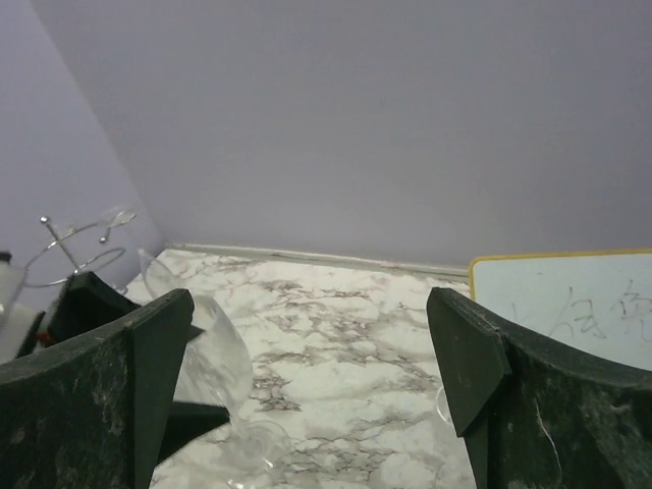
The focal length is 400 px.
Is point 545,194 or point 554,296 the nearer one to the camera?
point 554,296

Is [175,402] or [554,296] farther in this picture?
[554,296]

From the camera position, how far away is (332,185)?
784 millimetres

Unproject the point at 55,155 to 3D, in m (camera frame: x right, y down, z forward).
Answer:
(-0.561, -0.187, 0.816)

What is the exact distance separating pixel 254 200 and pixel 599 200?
643mm

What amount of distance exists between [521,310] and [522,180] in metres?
0.222

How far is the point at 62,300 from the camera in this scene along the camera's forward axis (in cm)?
27.7

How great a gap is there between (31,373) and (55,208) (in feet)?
2.987

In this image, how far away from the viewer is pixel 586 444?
0.207 ft

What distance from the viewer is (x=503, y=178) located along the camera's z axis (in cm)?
65.2

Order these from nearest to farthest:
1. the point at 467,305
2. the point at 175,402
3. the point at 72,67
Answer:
the point at 467,305
the point at 175,402
the point at 72,67

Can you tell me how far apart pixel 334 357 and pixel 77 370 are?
0.610 m

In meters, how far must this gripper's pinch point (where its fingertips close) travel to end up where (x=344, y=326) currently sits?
0.581

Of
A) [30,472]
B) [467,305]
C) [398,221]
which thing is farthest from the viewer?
[398,221]

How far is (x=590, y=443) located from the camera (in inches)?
2.44

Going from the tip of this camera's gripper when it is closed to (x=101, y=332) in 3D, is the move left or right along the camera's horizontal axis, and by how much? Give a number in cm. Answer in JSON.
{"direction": "left", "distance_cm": 5.0}

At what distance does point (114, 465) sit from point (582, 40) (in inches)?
25.09

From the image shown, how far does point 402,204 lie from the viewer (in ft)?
2.465

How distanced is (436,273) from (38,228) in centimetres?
79.7

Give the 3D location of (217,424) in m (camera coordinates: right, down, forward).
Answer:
(-0.078, 0.125, 0.281)

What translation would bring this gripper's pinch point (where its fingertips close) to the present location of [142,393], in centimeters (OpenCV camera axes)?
(-4.3, 2.1, -4.2)

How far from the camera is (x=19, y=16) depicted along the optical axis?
74.4 centimetres

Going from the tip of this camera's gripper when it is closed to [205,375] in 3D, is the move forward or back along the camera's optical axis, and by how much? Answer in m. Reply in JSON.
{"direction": "forward", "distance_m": 0.127}

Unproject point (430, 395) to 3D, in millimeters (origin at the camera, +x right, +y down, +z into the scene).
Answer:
(148, 216, 578)

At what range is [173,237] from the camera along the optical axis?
1073 mm

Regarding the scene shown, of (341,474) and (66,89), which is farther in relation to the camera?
(66,89)

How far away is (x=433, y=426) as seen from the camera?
0.542 metres
